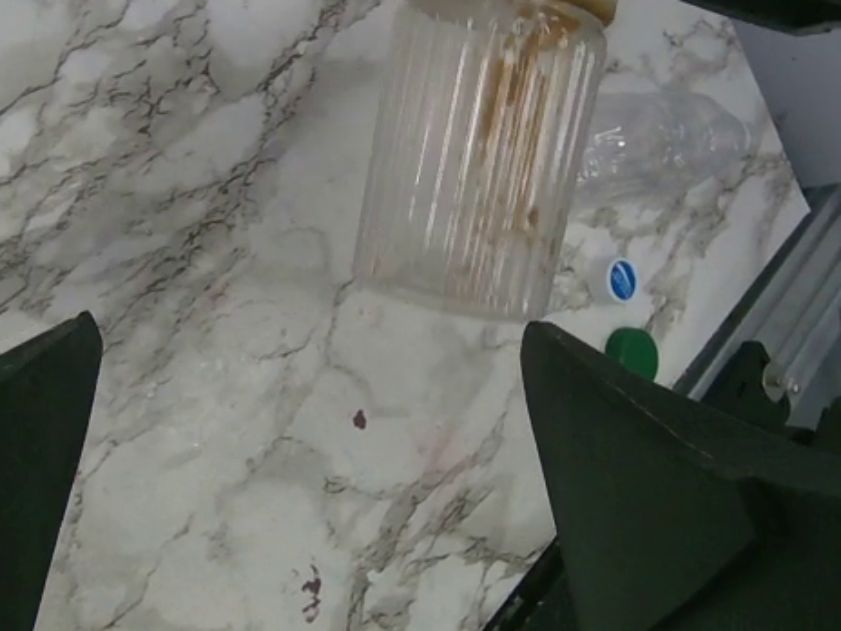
Input: Does the bottle at (510,2) fall short of being as close to the camera as the green cap at (631,347)?
a) no
b) yes
Output: a) no
Input: In a top-to-bottom list of what's in the photo, would the green cap at (631,347) be placed after the bottle at (510,2)?
a) no
b) yes
Output: b) yes
Input: If only the right half of the picture were kept, would the green cap at (631,347) be cropped out?
a) yes
b) no
Output: b) no
Input: A list sorted from nearest to farthest from the camera puts the bottle at (510,2) before the green cap at (631,347). Is that order wrong or correct?
a) correct
b) wrong
Output: a) correct
